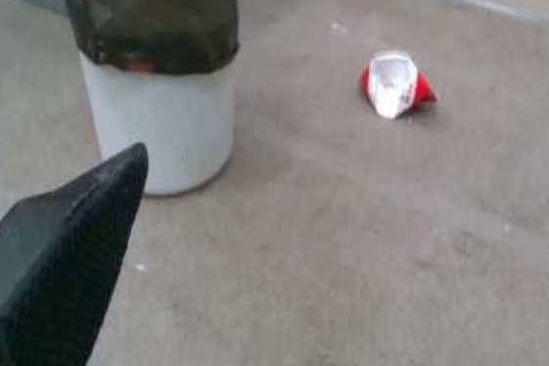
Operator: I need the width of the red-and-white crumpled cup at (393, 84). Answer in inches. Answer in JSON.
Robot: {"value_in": 4.1}
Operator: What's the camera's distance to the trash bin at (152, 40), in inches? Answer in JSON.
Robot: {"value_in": 20.8}
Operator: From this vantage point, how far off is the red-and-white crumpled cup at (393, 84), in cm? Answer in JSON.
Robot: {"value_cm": 86.5}
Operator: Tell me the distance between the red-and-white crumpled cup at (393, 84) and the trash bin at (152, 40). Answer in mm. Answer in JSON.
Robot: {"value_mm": 467}
